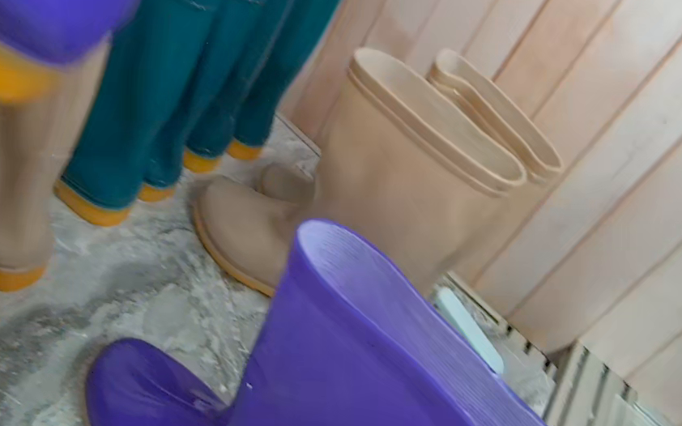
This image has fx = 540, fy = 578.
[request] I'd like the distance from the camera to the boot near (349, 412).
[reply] around 11.3 in
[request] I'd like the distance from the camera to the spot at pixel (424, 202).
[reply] around 17.4 in
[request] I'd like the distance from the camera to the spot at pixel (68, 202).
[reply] around 21.3 in
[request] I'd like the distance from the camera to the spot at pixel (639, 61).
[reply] around 23.6 in
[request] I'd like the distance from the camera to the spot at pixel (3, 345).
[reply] around 17.4 in
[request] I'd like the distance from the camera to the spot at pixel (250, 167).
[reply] around 27.9 in
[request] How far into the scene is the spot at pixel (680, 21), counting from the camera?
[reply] around 22.3 in
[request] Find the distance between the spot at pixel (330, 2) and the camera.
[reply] around 21.5 in
